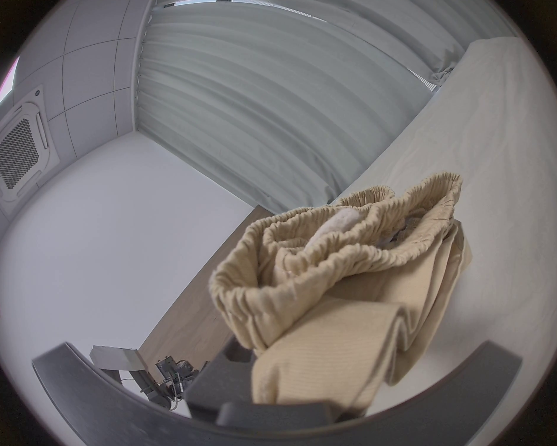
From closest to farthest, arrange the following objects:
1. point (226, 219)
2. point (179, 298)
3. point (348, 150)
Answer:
point (179, 298)
point (348, 150)
point (226, 219)

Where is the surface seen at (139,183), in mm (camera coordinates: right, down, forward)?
(-1280, -363, 1083)

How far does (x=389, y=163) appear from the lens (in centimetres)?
62.2

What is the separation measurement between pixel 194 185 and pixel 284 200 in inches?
34.35

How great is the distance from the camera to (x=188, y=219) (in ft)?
3.668

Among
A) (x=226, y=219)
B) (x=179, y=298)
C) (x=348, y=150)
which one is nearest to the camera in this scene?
(x=179, y=298)

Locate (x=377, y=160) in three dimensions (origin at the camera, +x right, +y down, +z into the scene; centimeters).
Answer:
(59.2, -37.3, 78.1)

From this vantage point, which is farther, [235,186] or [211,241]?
[235,186]

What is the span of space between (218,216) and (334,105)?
117.8 centimetres

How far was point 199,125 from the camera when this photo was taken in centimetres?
111.4

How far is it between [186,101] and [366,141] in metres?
1.461

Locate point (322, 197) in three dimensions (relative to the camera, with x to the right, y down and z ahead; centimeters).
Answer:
(34.0, -19.6, 113.9)

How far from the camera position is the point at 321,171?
1050 millimetres

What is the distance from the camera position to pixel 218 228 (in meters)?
1.183

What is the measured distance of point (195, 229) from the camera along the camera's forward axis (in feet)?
3.612

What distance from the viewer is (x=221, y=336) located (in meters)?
0.726

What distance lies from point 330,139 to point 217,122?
897 mm

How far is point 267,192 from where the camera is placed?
1.334m

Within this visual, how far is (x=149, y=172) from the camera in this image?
3.904ft

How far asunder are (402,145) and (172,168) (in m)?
1.866

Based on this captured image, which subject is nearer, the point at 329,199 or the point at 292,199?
the point at 329,199

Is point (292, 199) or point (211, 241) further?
point (292, 199)

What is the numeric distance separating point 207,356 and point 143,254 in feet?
2.535
